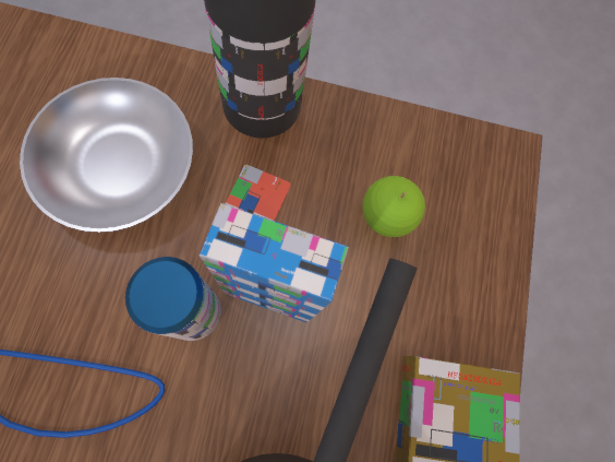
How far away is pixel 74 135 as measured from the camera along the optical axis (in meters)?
0.460

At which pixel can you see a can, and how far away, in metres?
(171,299), 0.303 metres

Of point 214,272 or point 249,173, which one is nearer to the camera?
point 214,272

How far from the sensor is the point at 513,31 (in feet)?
5.677

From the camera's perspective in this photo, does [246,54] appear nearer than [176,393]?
Yes

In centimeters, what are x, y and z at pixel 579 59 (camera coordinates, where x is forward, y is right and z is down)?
(172.0, 102.4, -64.6)

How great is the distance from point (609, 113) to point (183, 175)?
177.2cm

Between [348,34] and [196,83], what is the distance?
4.340 ft

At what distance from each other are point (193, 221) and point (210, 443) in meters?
0.209

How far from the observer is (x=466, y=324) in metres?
0.453

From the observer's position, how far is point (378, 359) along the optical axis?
12.90 inches

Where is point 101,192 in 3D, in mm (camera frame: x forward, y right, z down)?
(451, -210, -39)

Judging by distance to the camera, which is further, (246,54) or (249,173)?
(249,173)

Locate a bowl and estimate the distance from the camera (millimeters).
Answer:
(106, 154), 463 millimeters

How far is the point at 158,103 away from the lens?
0.460 metres

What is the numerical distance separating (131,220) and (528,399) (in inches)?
53.13

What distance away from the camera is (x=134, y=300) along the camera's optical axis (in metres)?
0.300

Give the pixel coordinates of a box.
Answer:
(272, 263)

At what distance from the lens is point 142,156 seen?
1.527 feet

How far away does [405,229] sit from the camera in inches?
16.97
